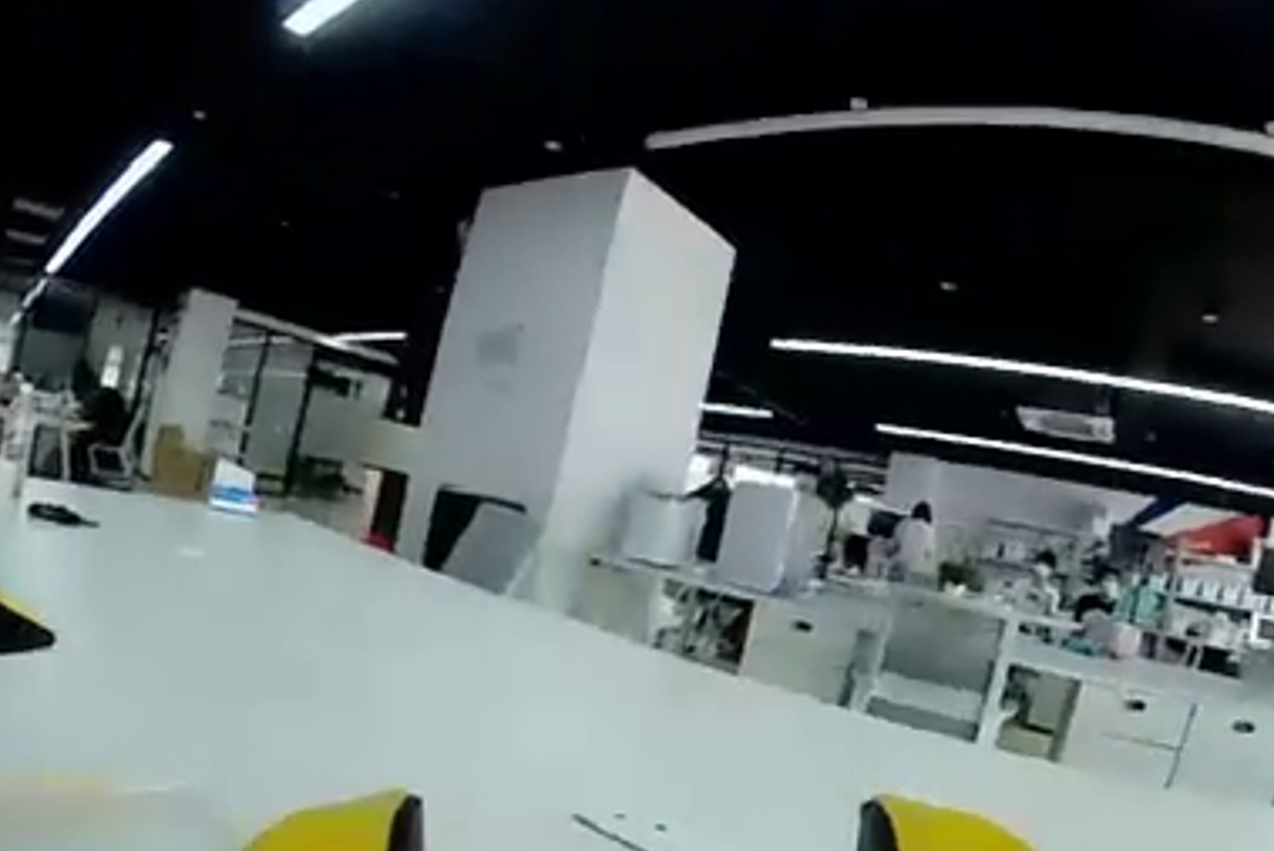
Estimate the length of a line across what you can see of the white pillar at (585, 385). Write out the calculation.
Physical size ≈ 144.2 cm
Endpoints: (438, 349), (696, 413)
Apparent size = √((696 - 438)² + (413 - 349)²) = 266 px
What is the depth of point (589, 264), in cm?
322.1
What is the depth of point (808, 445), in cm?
526.6
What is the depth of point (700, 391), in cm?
384.1
